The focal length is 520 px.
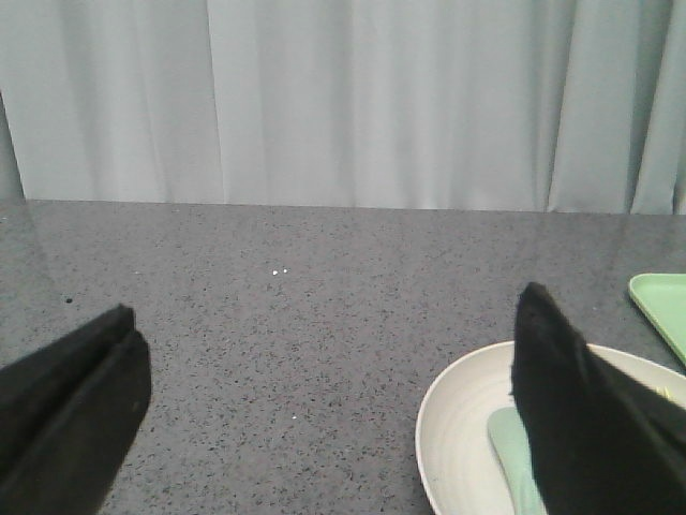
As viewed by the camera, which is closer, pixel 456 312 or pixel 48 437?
pixel 48 437

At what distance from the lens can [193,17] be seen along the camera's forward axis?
63.3 centimetres

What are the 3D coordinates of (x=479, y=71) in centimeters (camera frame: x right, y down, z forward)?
(16.6, -19.8, 64.5)

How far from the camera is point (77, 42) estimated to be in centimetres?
65.9

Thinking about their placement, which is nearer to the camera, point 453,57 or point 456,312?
point 456,312

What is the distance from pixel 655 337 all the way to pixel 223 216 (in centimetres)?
51.3

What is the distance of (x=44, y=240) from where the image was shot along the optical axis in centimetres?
64.4

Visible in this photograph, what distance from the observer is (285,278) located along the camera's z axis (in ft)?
1.848

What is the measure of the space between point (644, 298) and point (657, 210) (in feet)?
0.829

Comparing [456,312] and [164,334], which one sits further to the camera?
[456,312]

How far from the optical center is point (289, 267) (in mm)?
584

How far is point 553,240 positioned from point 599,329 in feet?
0.597

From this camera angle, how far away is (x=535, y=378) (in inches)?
3.69

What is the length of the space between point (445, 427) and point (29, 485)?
33.2 centimetres

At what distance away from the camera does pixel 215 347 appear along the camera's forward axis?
45.9cm

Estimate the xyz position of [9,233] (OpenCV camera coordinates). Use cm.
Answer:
(-41.9, 0.0, 66.3)

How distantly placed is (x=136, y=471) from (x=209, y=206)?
1.451 ft

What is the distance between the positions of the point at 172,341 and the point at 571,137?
53.0 centimetres

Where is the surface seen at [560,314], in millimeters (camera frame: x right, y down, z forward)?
(37, 14, 91)

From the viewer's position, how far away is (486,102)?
0.661 metres

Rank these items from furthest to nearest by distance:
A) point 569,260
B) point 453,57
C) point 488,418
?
1. point 453,57
2. point 569,260
3. point 488,418

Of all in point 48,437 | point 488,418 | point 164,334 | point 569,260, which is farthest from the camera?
point 569,260

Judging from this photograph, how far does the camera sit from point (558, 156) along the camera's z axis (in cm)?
68.3
